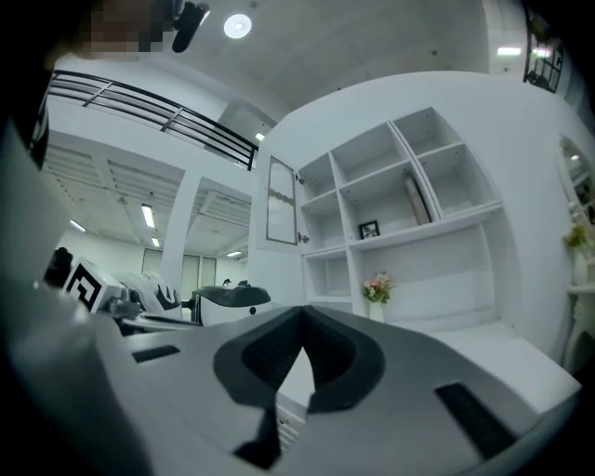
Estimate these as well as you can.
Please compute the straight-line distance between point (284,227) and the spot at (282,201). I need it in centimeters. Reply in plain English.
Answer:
Taking depth into account, point (284,227) and the spot at (282,201) are 16.0 cm apart.
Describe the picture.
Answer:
A fisheye view over a grey gripper shows a white shelving unit with an open glass-paned door, a vase of flowers and a small dark frame, in a bright room with a black railing above.
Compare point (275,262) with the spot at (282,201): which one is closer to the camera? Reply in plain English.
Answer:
In this photo, of point (275,262) and the spot at (282,201), the one closer to the camera is the spot at (282,201).
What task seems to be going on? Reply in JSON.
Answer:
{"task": "unclear; possibly moving toward or working near a white shelving cabinet", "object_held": null}
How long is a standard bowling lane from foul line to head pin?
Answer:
60 feet (about 18.3 m)
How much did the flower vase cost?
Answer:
The photo can't show what the vase cost.
